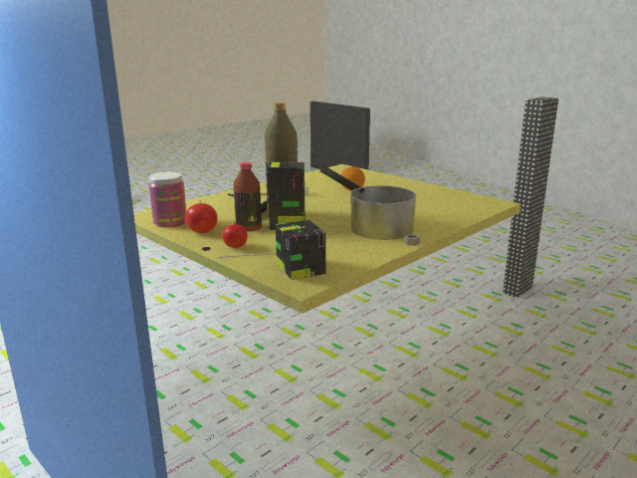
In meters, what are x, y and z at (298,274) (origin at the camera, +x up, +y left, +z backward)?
(-0.074, 0.043, -1.198)

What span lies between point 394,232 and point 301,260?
0.325 meters

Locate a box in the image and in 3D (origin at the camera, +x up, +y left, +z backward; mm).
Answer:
(301, 249), at (-22, 36, -1182)

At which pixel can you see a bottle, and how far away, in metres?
(247, 198), 1.449 metres

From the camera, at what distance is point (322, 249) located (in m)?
1.202

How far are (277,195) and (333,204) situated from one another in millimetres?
287

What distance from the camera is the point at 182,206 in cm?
151.7

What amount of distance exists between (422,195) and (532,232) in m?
0.832

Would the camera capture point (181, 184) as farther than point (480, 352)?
No

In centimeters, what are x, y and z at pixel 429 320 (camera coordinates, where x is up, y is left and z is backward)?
(-32.5, -44.6, -226.1)

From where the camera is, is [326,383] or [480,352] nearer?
[326,383]

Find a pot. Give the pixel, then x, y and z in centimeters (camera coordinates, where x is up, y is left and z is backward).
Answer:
[378, 214], at (6.0, -14.9, -139.5)

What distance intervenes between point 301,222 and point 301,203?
217 millimetres

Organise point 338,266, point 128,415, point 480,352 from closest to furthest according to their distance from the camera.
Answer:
point 128,415
point 338,266
point 480,352

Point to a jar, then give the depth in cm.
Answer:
(167,199), 148.3 cm

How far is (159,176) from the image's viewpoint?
1.493 metres

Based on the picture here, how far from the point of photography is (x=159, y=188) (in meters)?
1.472

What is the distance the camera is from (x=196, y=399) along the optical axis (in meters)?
1.798

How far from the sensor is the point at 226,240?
4.425ft

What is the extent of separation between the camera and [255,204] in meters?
1.464

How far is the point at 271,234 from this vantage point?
1460 mm
